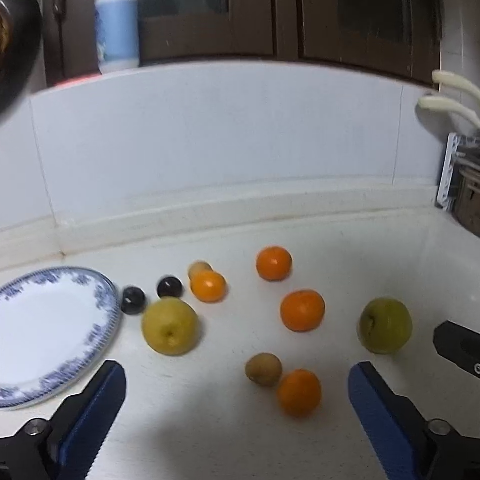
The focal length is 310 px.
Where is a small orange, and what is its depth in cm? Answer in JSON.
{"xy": [302, 310], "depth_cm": 26.4}
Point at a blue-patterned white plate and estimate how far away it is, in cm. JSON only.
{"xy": [45, 328], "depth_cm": 28.3}
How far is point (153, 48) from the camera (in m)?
0.352
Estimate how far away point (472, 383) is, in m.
0.207
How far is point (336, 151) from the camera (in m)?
0.453
